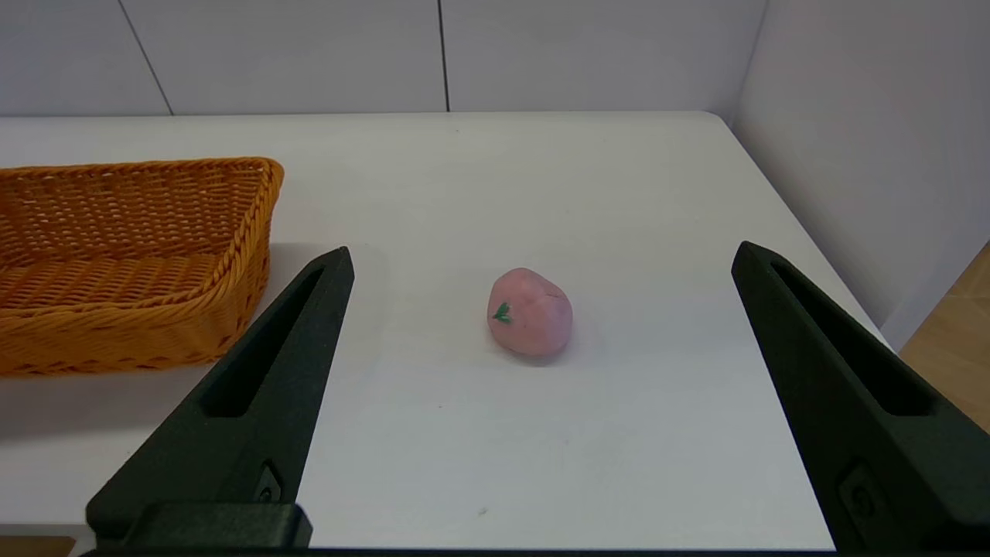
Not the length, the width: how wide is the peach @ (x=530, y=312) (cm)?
Something like 5.8 centimetres.
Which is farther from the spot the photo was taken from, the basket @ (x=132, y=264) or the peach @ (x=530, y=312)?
The basket is further away.
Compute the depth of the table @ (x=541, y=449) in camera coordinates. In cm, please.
Roughly 27.6 centimetres.
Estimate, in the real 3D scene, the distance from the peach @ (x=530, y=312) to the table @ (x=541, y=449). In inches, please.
3.2 inches or so.
